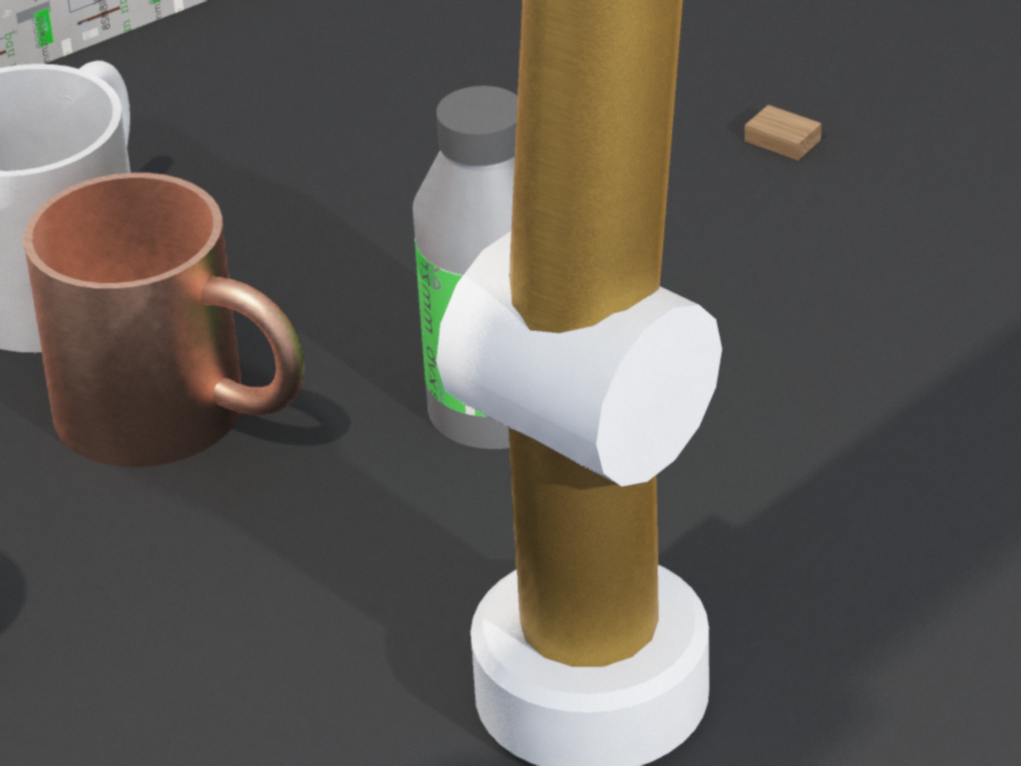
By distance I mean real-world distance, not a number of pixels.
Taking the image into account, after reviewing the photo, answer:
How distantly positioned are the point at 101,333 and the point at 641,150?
0.284m

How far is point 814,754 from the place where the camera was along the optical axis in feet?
3.446

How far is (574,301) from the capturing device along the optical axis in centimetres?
95.1

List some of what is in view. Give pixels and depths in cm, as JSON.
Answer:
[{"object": "block", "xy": [783, 132], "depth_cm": 131.4}]

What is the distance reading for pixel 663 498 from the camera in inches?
45.41

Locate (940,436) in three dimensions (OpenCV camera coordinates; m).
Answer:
(0.154, 0.019, 1.174)

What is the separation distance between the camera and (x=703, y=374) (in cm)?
98.4

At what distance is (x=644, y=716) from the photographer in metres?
1.032

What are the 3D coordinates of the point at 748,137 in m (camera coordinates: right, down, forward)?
(0.096, -0.099, 1.323)

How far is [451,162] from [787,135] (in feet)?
0.763

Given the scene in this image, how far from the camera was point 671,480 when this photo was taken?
1.161 m

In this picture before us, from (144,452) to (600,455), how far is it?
26.9cm

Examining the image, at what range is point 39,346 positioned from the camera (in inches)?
48.59

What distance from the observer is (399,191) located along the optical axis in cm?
130.9

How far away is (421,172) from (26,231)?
0.212 m

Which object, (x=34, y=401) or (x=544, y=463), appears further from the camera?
(x=34, y=401)

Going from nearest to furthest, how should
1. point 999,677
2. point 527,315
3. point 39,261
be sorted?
point 527,315
point 999,677
point 39,261

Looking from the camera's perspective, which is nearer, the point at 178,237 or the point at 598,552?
the point at 598,552
